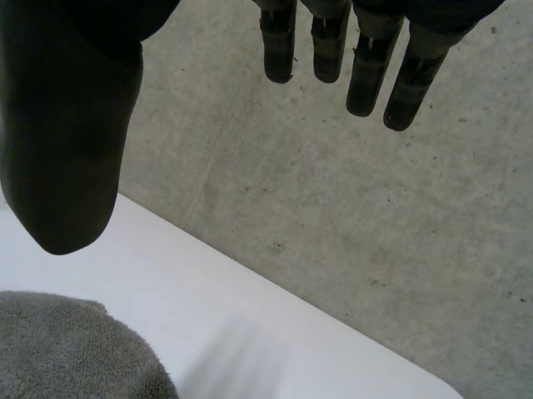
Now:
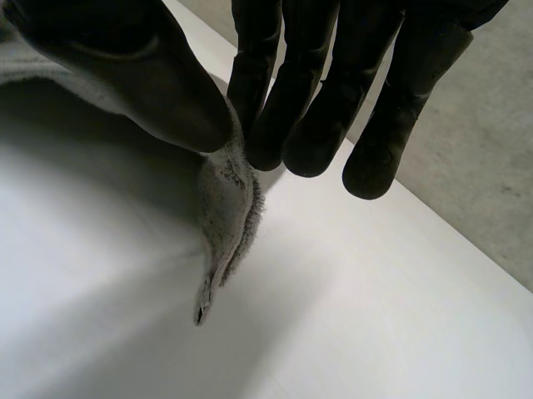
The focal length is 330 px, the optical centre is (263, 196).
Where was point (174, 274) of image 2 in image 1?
out of view
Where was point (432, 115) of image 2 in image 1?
[301, 228]
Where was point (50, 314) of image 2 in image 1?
out of view
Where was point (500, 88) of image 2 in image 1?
[345, 201]
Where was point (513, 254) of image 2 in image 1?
[396, 336]
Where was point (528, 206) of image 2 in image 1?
[394, 293]
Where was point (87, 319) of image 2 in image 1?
out of view
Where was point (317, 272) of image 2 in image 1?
out of view
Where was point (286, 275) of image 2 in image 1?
out of view
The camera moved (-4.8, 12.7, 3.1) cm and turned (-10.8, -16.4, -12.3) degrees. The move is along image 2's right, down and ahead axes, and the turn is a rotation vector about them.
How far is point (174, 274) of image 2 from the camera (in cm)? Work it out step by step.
Match in image 1: out of view, so can't triangulate
Depth ≈ 19.7 cm
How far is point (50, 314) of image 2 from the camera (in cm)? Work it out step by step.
Match in image 1: out of view, so can't triangulate
Depth ≈ 14.8 cm
